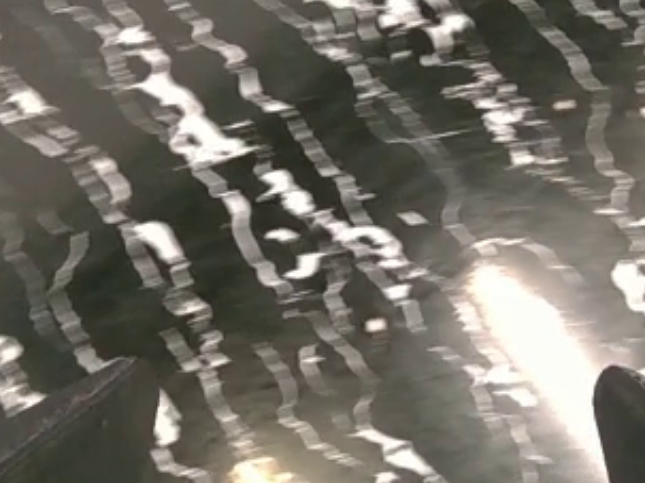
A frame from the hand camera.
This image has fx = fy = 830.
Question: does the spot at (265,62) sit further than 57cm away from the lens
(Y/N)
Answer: N.

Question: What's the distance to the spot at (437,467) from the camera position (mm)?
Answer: About 427mm.

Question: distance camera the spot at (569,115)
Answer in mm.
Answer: About 441mm.

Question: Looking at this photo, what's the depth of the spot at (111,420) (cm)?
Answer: About 12.9cm.

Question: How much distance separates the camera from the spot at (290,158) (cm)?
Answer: About 44.5cm.

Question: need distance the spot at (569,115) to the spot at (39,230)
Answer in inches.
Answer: About 11.3in.

